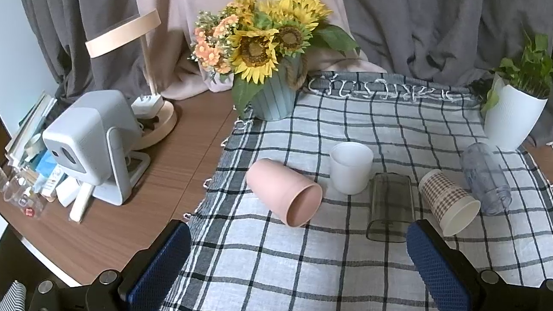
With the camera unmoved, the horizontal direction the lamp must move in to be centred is right.
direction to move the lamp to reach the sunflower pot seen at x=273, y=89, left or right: right
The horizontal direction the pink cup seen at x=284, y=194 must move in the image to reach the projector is left.
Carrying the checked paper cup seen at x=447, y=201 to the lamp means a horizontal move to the left in the frame.
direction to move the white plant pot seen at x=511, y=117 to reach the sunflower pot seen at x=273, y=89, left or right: left
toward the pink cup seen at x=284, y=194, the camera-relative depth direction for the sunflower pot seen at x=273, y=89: closer
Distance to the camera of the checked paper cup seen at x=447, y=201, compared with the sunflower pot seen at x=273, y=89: closer.
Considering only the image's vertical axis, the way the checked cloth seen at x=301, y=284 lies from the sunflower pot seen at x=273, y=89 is down.
